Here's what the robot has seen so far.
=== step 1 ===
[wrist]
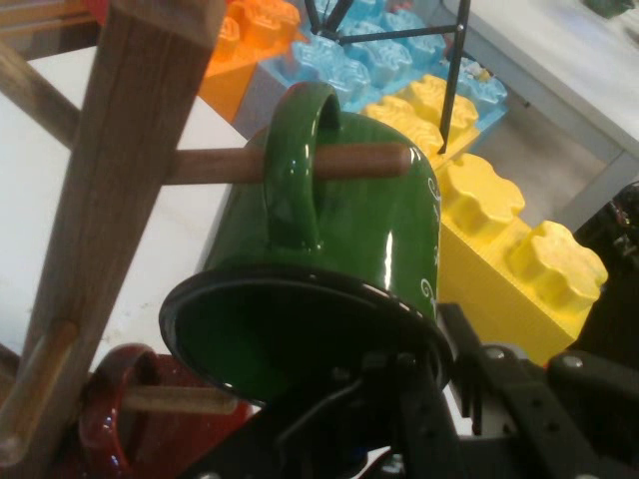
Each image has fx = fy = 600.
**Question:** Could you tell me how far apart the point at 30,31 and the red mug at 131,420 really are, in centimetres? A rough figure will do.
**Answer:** 54

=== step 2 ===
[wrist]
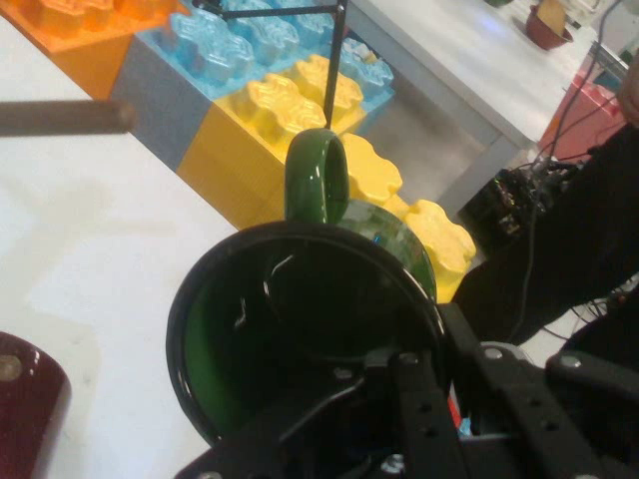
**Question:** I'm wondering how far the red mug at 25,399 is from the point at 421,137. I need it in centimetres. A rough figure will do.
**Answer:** 225

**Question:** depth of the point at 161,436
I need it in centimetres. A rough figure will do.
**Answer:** 43

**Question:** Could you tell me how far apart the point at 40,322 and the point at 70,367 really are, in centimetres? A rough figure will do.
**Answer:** 4

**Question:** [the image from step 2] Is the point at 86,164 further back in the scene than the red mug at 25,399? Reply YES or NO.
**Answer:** YES

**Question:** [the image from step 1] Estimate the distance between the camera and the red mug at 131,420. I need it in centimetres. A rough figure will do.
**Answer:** 26

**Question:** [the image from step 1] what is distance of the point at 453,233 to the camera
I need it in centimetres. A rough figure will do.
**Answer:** 85

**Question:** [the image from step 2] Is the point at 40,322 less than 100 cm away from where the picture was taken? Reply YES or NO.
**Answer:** YES

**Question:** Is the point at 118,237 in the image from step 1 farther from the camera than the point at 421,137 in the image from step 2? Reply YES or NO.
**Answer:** NO

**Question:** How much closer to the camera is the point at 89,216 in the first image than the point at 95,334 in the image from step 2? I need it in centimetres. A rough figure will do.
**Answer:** 29

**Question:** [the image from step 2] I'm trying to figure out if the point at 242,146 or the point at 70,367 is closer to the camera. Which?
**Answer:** point at 70,367

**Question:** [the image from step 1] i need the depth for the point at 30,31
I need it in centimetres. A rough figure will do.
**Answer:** 64

